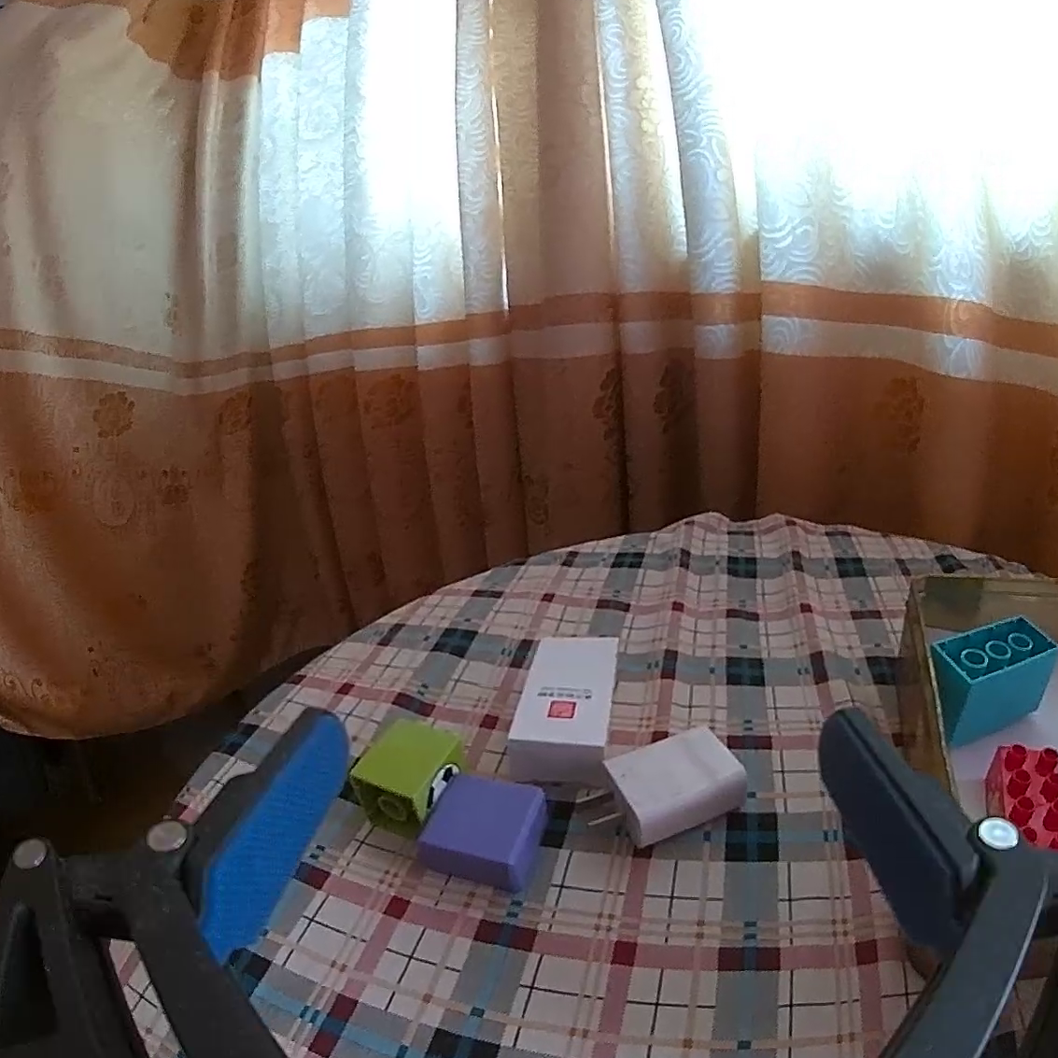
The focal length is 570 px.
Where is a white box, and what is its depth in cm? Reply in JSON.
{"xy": [558, 735], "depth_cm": 22.3}
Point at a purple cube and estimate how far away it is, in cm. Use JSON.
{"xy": [486, 827], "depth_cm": 18.7}
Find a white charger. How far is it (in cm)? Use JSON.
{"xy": [683, 782], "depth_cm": 20.0}
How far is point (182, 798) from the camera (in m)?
0.199
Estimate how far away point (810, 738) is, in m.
0.240
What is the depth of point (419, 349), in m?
0.738
